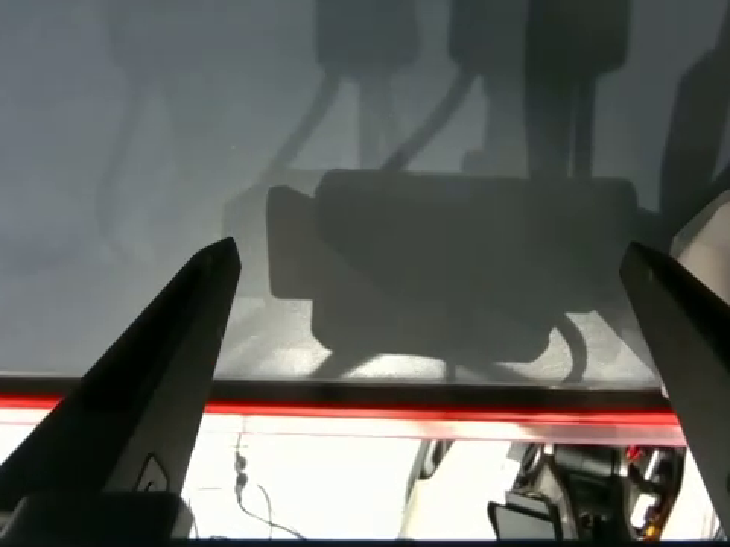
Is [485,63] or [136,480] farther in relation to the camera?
[485,63]

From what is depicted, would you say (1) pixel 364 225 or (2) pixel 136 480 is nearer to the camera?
(2) pixel 136 480

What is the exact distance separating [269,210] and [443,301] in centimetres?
6.2

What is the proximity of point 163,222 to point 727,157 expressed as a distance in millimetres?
171

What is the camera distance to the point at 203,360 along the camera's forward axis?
0.377 feet

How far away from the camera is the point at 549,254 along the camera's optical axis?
0.151 meters

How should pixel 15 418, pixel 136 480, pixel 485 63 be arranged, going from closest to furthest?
1. pixel 136 480
2. pixel 485 63
3. pixel 15 418

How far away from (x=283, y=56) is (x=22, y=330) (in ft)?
0.421

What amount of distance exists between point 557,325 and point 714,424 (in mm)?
70

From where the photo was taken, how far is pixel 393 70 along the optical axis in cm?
14.6

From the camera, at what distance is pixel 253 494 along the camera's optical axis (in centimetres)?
113.4

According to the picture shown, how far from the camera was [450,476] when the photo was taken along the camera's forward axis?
0.865 meters

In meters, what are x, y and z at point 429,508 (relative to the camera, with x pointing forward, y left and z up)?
(0.893, -0.119, -0.425)

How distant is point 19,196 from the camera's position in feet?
0.558

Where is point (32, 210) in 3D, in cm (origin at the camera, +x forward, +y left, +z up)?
(17.0, 10.8, 2.0)

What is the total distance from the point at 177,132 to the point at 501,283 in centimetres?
11.1

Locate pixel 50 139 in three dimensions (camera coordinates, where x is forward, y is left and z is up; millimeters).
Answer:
(165, 99, 42)

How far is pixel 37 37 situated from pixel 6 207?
5.5cm

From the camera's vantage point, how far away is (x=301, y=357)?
17.1 centimetres

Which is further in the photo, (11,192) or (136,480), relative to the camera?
(11,192)

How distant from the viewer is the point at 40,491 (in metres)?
0.070

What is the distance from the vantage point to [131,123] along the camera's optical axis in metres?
0.160

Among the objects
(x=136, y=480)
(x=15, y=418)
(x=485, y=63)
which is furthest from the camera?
(x=15, y=418)
